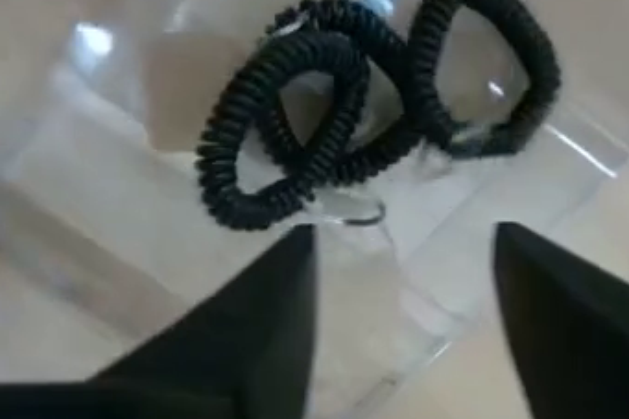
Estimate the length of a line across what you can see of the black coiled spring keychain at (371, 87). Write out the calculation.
Actual size ≈ 9.7 cm
Edges: (202, 138), (546, 35)
Size in the image = √((546 - 202)² + (138 - 35)²) = 359 px
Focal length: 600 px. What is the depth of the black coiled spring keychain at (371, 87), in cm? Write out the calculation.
Distance = focal length × actual size / size in the image = 600 × 9.7 / 359 = 16.2 cm
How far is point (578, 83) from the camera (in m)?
0.184
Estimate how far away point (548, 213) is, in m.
0.194
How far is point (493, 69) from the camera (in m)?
0.180
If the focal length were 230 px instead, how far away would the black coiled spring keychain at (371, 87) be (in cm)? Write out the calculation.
Distance = focal length × actual size / size in the image = 230 × 9.7 / 359 = 6.2 cm
